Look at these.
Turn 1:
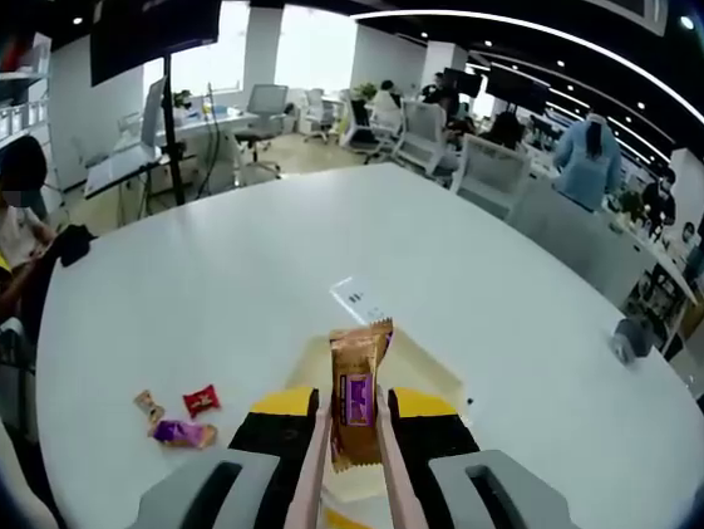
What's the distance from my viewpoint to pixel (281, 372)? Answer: Roughly 298mm.
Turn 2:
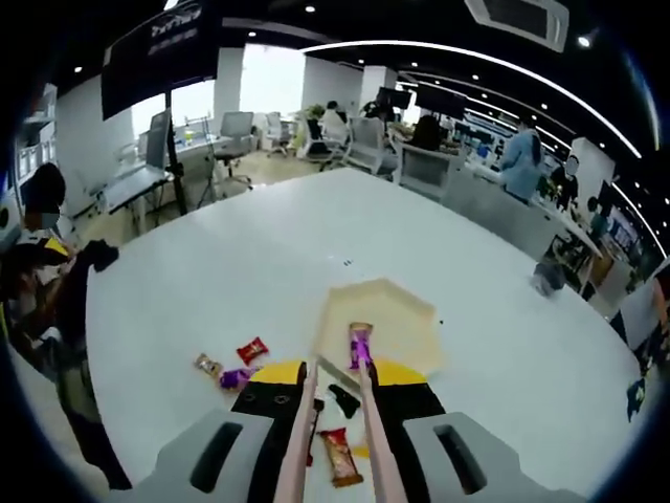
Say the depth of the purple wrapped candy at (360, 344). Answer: 306mm from the camera.
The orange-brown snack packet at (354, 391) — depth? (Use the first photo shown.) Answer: About 116mm.
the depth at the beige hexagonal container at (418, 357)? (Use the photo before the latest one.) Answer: Approximately 311mm.
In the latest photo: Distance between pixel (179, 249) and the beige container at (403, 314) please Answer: Roughly 525mm in a straight line.
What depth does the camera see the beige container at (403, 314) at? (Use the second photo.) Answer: 376mm, roughly.
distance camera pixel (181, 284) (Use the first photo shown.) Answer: About 379mm.
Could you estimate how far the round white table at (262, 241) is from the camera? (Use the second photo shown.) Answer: Roughly 502mm.
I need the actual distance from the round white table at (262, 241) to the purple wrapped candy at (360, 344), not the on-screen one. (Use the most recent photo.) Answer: I'd say 334mm.
